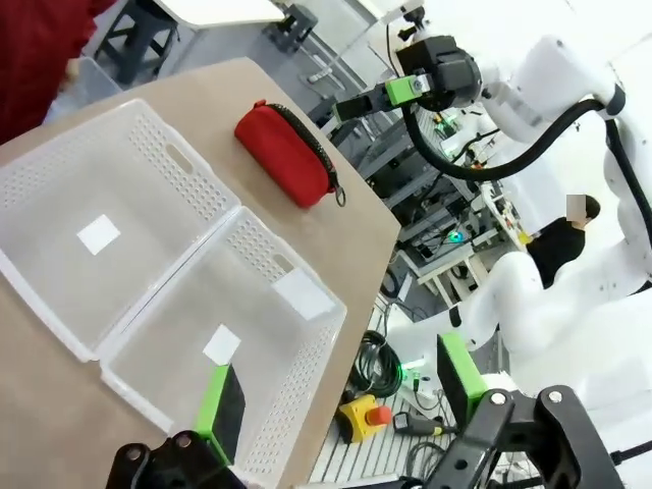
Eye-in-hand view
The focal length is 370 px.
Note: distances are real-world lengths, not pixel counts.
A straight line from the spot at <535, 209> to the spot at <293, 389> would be 230.9 cm long.
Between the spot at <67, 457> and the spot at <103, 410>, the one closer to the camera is the spot at <67, 457>.
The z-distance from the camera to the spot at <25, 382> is 25.7 cm.
